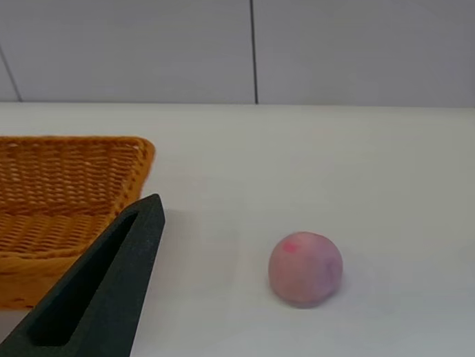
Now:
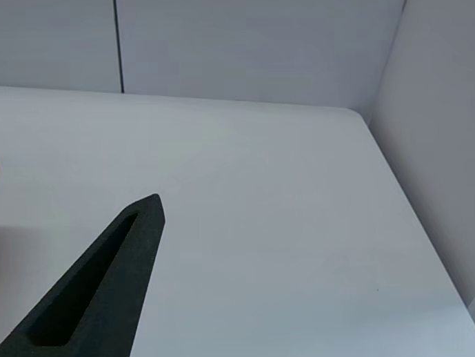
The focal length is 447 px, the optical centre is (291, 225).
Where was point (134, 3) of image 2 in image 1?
[269, 21]
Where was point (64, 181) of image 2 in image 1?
[206, 174]
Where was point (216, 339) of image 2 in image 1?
[342, 309]
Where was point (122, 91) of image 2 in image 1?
[256, 103]
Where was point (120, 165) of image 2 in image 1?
[254, 161]
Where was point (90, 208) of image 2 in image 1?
[228, 196]
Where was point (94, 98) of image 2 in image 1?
[232, 109]
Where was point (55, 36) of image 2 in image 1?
[202, 57]
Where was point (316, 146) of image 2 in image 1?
[442, 144]
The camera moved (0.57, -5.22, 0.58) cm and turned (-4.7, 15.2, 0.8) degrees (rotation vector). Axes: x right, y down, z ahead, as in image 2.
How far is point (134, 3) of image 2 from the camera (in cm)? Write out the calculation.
Match in image 1: (269, 21)
Lens distortion: small
Without the rotation = (269, 21) rotated by (4.7, -15.2, -0.8) degrees = (138, -36)
Disparity in y = -36 - 3 = -39 px
Pixels from centre = -36 - 225 = -261 px
Depth = (focal length * move down - pixels from centre * move ahead) / disparity = (447 * (-5.22) - (-261) * 0.58) / (-39) = (-2333.34 - (-151.38)) / (-39) = -2181.96 / (-39) = 55.9 cm
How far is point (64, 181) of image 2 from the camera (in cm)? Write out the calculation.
Match in image 1: (206, 174)
Lens distortion: small
Without the rotation = (206, 174) rotated by (4.7, -15.2, -0.8) degrees = (70, 132)
Disparity in y = 132 - 181 = -49 px
Pixels from centre = 132 - 225 = -93 px
Depth = (focal length * move down - pixels from centre * move ahead) / disparity = (447 * (-5.22) - (-93) * 0.58) / (-49) = (-2333.34 - (-53.94)) / (-49) = -2279.4 / (-49) = 46.5 cm
